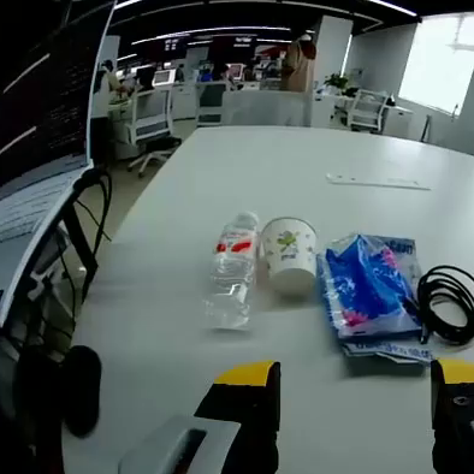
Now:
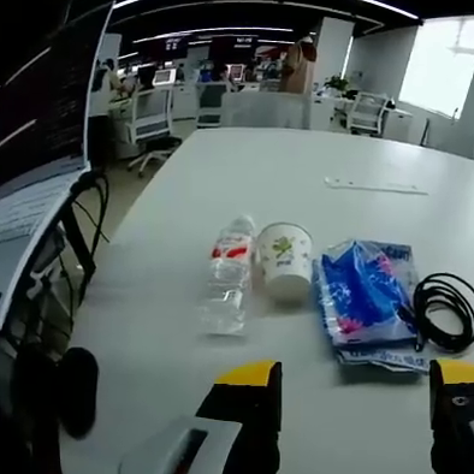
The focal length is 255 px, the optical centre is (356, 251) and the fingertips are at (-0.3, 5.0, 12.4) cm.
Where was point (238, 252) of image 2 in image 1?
[243, 247]
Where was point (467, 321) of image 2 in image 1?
[471, 314]
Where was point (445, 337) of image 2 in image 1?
[450, 329]
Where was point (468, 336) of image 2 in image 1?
[472, 328]
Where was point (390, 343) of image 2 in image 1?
[395, 335]
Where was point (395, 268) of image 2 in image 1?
[398, 262]
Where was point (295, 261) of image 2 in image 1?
[299, 255]
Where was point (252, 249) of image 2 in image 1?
[256, 244]
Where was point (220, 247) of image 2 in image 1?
[225, 241]
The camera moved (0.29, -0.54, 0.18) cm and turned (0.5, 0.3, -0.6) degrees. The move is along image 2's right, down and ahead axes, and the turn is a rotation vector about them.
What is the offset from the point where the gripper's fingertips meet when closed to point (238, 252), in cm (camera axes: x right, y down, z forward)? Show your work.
Match in image 1: (243, 247)
Lens distortion: small
Corrected for the turn = (243, 247) rotated by (-0.5, -0.3, 0.6) degrees = (241, 248)
Shift in y = 248 − 252 = -4 px, too small to triangulate
Depth by eye ≈ 26.4 cm
Right of the camera ≈ -13.2 cm
Down from the camera ≈ 0.1 cm
Offset = (right, down, depth) − fingertips = (-13.2, 0.1, 26.4) − (-0.3, 5.0, 12.4) = (-12.9, -4.9, 14.0) cm
Would the fingertips close on that exact spot? no
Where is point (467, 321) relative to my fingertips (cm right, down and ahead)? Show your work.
Match in image 1: (471, 314)
Lens distortion: too large to triangulate
Depth by eye ≈ 31.9 cm
Right of the camera ≈ 15.3 cm
Down from the camera ≈ 9.7 cm
Offset = (right, down, depth) − fingertips = (15.3, 9.7, 31.9) − (-0.3, 5.0, 12.4) = (15.6, 4.7, 19.5) cm
Would the fingertips close on that exact spot? no
